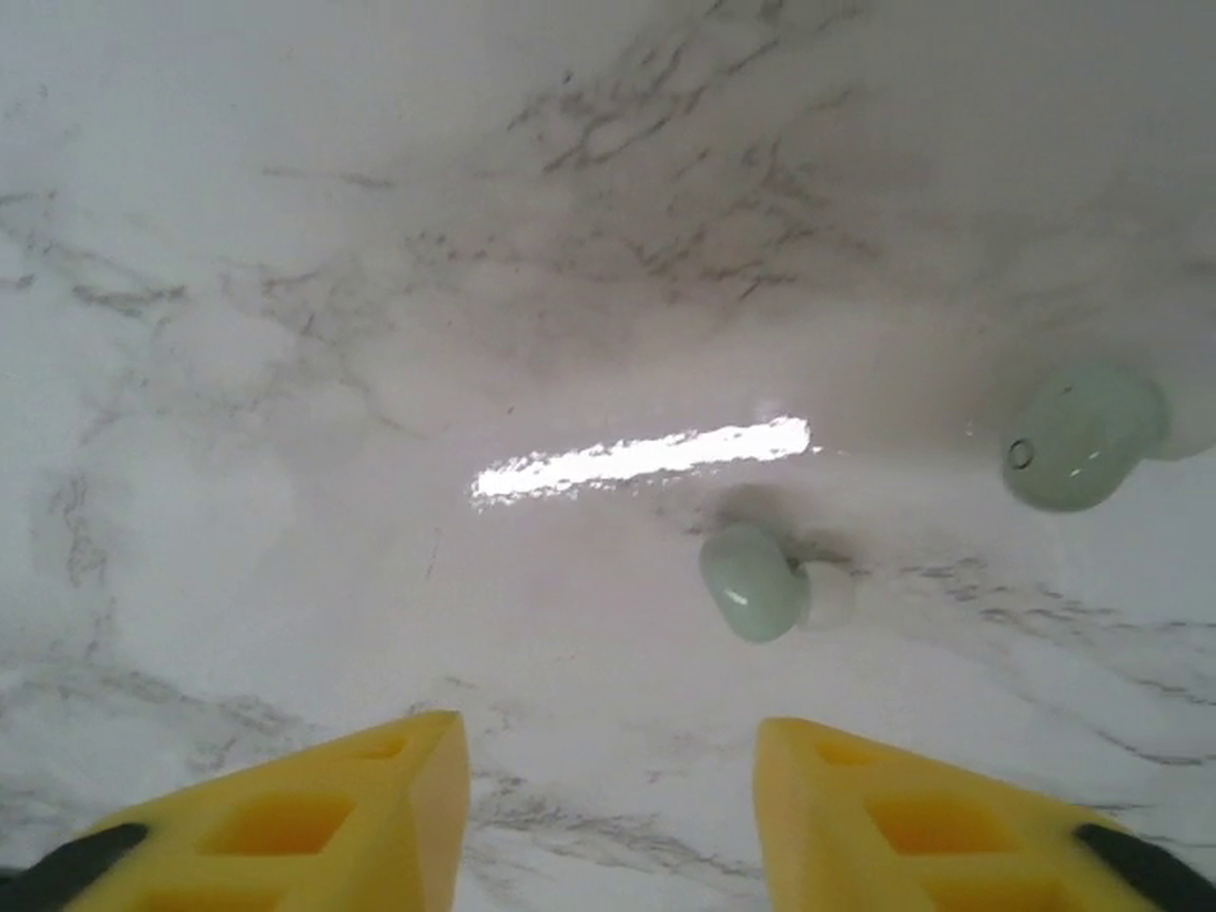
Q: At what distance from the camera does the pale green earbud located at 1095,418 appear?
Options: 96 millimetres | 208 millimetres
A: 96 millimetres
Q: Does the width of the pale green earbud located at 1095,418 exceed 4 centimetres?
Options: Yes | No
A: No
